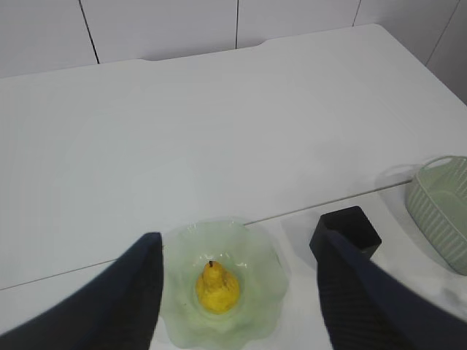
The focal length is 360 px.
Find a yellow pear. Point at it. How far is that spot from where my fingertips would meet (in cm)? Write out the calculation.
Where the fingertips would meet: at (240, 257), depth ≈ 12.0 cm
Yellow pear: at (217, 287), depth ≈ 55.5 cm
Ahead = object depth − fingertip depth = 55.5 − 12.0 = 43.5 cm
Right of the fingertips ≈ -2.7 cm
Down from the fingertips ≈ 16.1 cm
Total distance = √(ahead² + right² + down²) = √(43.5² + (-2.7)² + 16.1²) = 46.5 cm
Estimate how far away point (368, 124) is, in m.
0.90
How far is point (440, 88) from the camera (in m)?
1.00
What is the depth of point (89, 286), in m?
0.09
